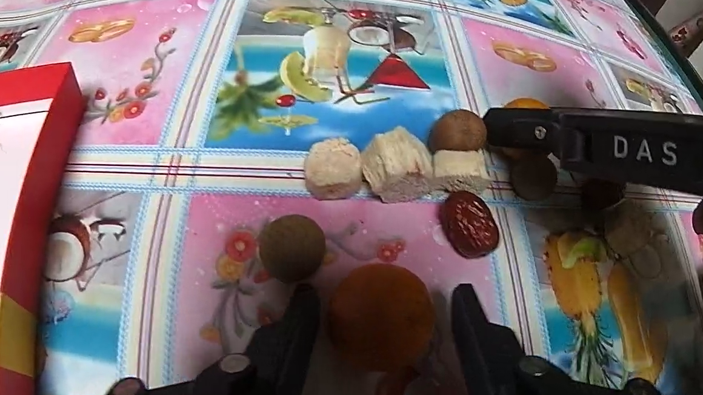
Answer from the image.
### Would the round brown fruit @ (381, 309) make it through a 3in-wide passage? Return a boolean.
true

